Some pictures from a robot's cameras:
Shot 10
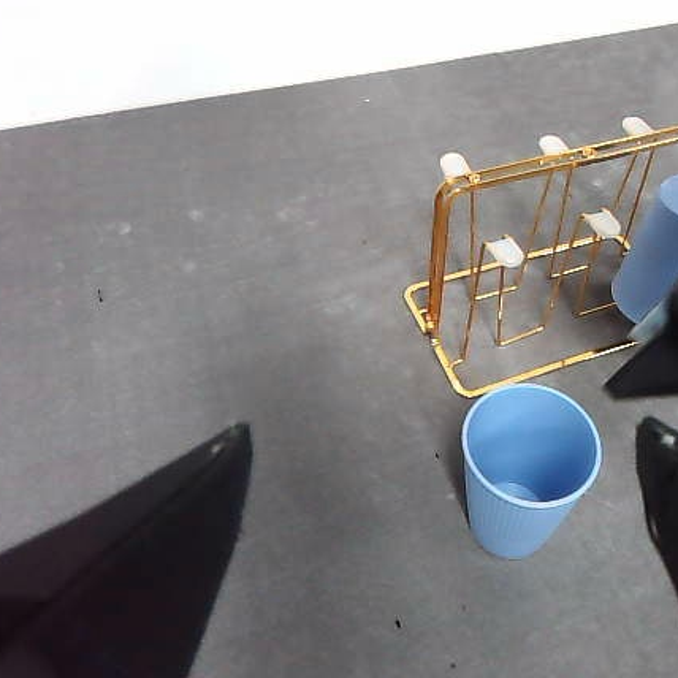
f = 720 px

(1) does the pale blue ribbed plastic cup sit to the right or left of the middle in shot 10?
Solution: Right.
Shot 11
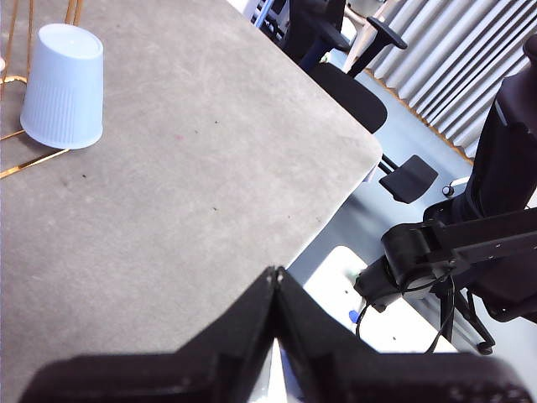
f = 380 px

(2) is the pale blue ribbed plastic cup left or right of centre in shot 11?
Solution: Left.
